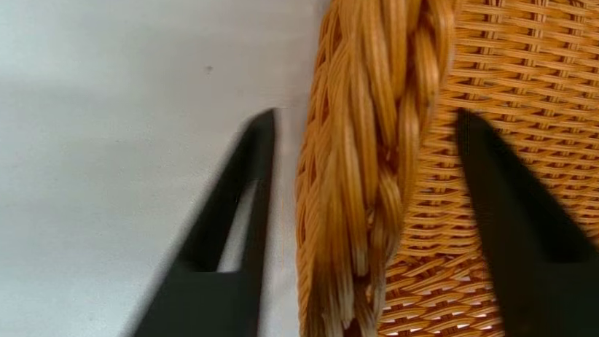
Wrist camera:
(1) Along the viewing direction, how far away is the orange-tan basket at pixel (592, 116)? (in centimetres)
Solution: ~20.0 cm
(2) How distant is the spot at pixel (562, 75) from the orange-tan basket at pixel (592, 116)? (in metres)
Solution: ~0.033 m
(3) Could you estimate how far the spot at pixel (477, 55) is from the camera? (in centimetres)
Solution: ~16.6 cm
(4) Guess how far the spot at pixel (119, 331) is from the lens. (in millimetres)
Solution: ~184 mm
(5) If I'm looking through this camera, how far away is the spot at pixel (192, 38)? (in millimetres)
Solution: ~139 mm
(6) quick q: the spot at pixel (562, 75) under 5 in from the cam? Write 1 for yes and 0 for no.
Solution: 0
